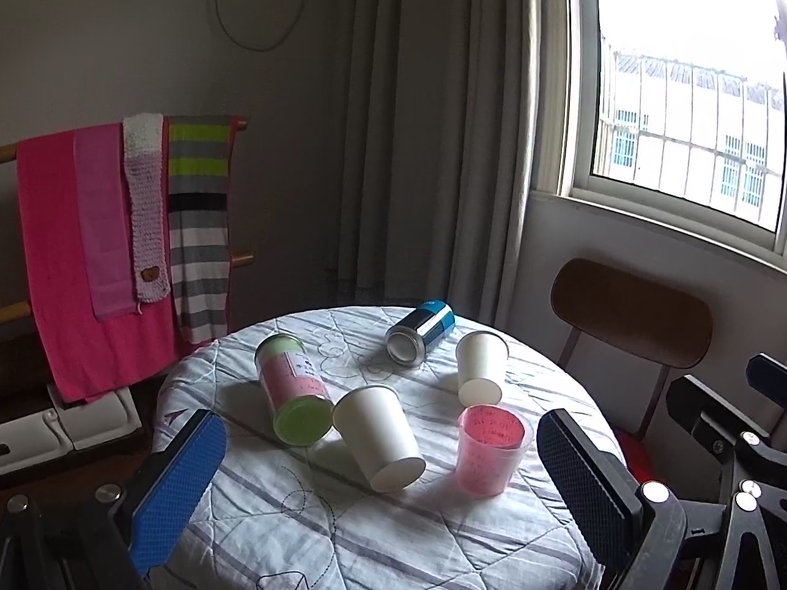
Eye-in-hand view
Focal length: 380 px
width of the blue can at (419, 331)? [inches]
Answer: 2.3 in or so.
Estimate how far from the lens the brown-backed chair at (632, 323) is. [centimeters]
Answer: About 76.0 cm from the camera.
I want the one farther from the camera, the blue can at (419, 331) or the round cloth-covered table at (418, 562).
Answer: It's the blue can.
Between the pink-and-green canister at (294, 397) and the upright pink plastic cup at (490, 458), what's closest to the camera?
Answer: The upright pink plastic cup.
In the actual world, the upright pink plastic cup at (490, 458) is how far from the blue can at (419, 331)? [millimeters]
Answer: Estimated: 243 mm.
